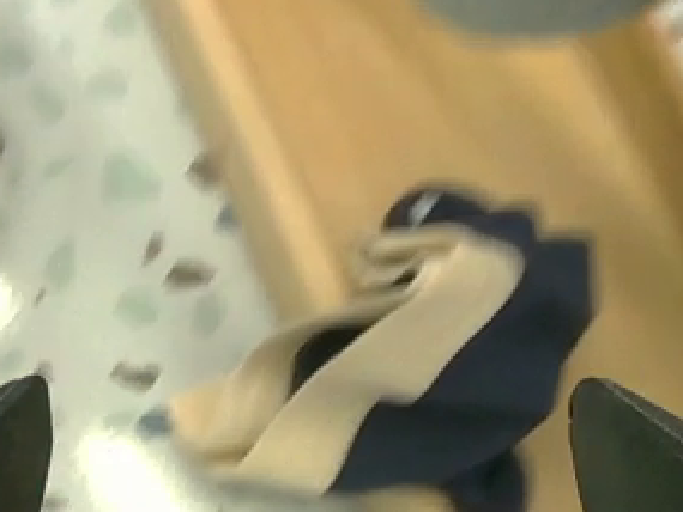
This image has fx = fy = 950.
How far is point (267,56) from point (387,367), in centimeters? Approximately 19.8 cm.
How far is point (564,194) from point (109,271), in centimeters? Approximately 23.1 cm.
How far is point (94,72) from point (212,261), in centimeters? Approximately 10.6 cm.
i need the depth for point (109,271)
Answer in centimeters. Close to 41.0 cm.
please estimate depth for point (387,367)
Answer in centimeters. 33.3 cm from the camera.
